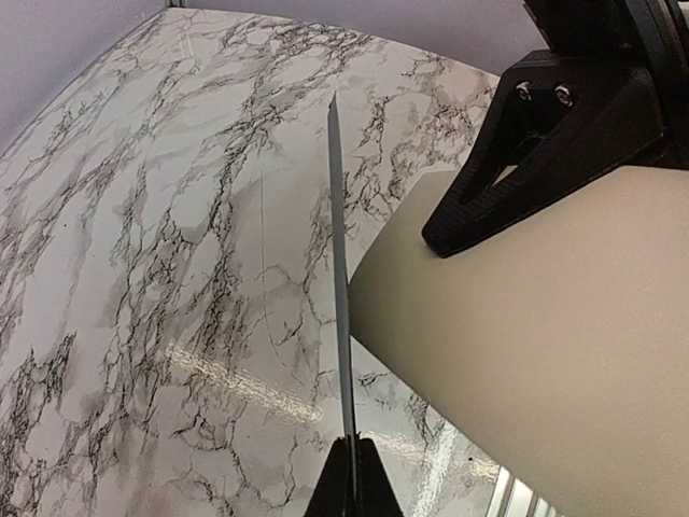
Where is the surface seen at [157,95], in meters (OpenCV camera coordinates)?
(-0.257, -0.227, 0.400)

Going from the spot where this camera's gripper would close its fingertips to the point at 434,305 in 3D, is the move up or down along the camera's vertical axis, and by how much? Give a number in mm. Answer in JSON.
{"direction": "up", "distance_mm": 42}

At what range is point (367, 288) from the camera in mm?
129

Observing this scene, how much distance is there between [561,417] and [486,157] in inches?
3.23

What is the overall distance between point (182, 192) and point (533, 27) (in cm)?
54.8

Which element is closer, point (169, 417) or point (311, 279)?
point (169, 417)

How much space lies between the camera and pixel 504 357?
0.257 feet

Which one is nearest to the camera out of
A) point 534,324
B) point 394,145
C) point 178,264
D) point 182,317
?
point 534,324

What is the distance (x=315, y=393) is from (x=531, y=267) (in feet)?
0.714

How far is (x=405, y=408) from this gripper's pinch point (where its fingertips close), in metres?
0.185

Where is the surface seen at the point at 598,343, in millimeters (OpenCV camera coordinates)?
(51, 16, 62)

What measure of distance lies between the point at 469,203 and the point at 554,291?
3.8 centimetres

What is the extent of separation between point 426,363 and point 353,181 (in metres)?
0.282

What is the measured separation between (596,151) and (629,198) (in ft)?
0.055

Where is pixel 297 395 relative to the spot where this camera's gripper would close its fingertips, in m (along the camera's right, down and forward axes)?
(-0.042, 0.045, 0.169)

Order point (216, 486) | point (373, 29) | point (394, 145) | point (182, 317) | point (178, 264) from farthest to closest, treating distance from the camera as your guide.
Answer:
point (373, 29) > point (394, 145) > point (178, 264) > point (182, 317) > point (216, 486)

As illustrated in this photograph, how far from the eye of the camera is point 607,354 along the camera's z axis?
0.197 feet

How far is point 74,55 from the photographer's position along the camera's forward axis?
41.9cm

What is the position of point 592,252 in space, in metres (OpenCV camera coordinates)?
(0.055, -0.003, 0.071)

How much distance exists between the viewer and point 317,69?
0.439 metres

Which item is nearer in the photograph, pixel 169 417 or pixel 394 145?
pixel 169 417

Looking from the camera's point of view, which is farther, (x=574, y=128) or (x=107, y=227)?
(x=107, y=227)

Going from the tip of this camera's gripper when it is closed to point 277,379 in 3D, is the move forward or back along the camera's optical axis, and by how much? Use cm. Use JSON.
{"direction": "forward", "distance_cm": 17.3}

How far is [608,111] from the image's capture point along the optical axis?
0.070 meters

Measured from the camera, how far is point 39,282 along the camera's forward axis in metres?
0.274

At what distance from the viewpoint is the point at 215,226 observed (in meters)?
0.319

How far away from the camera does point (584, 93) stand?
7.6 cm
